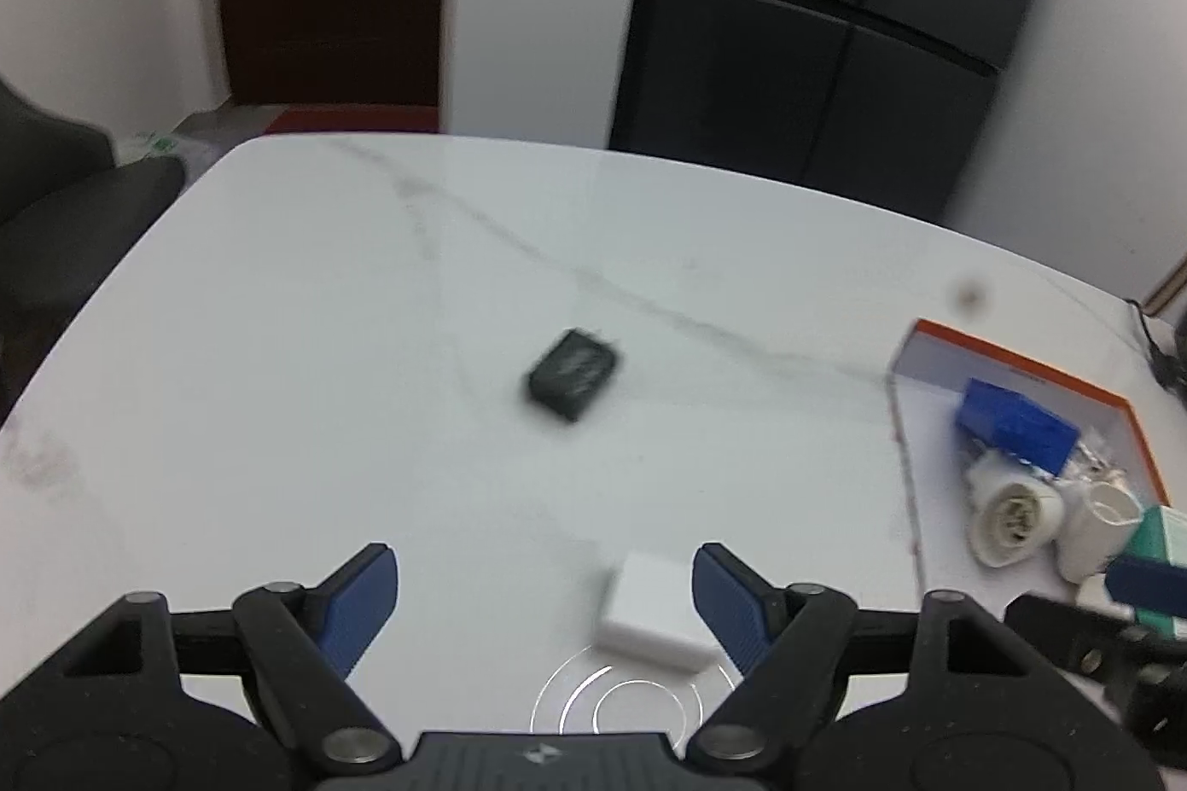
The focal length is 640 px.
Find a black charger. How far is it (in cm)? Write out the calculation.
Location: (573, 374)
Endpoints: (542, 411), (600, 339)
Size in pixels = sqrt((600 - 542)**2 + (411 - 339)**2) = 92 px
Actual size ~ 5.2 cm
Depth = focal length * actual size / size in pixels = 640 * 5.2 / 92 = 36.2 cm
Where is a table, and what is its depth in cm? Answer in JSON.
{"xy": [293, 357], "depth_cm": 35.0}
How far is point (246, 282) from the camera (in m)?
0.39
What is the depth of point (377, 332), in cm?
37.0
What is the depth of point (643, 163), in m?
0.54
